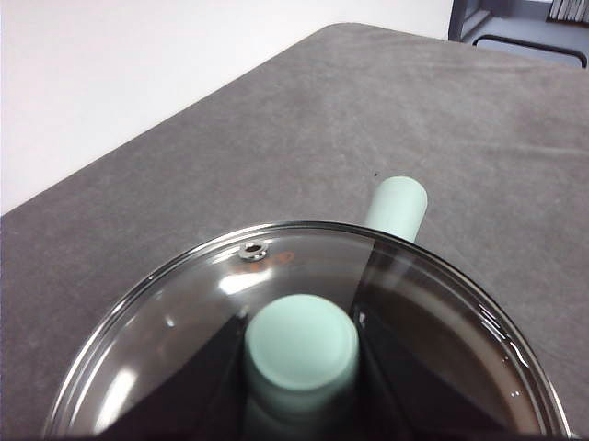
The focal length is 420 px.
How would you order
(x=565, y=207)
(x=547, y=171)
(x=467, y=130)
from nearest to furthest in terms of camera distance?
(x=565, y=207)
(x=547, y=171)
(x=467, y=130)

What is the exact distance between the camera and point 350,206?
16.29 inches

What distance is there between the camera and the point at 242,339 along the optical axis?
0.340 feet

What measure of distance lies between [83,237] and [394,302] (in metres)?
0.33

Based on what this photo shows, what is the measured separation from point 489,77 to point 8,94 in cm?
57.8

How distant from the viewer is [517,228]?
15.02 inches

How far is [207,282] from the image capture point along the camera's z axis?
18.2 centimetres

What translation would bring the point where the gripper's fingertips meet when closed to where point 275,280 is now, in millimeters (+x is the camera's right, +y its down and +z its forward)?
(-12, -3, 60)

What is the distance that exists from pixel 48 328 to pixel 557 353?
0.38 m

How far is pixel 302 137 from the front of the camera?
1.660ft

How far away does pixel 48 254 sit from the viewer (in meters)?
0.39

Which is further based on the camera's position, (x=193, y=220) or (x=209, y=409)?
(x=193, y=220)

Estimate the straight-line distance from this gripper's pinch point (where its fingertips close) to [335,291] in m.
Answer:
0.06

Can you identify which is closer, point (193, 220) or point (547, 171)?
point (193, 220)

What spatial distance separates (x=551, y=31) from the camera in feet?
8.17

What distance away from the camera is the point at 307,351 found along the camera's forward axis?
0.333ft

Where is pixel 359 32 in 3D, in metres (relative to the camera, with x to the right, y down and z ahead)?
(0.101, -0.329, 0.731)

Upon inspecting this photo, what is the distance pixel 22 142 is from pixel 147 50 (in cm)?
17.3

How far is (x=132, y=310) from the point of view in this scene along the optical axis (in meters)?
0.17

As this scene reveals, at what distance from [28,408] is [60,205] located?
21.9 cm

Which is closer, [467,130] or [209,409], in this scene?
[209,409]

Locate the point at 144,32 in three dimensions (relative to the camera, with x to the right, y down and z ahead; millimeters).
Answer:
(-179, -217, 482)

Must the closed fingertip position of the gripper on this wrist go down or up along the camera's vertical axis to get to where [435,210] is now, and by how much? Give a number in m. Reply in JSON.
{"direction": "up", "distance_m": 0.039}

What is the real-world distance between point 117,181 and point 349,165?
0.835 feet

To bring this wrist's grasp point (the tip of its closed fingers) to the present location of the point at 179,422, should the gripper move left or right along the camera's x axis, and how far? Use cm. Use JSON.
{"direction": "left", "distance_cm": 2.2}

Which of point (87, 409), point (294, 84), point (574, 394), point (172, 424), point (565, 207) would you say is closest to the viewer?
point (172, 424)

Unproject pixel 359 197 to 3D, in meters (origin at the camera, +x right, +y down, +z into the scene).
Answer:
(0.059, -0.024, 0.423)
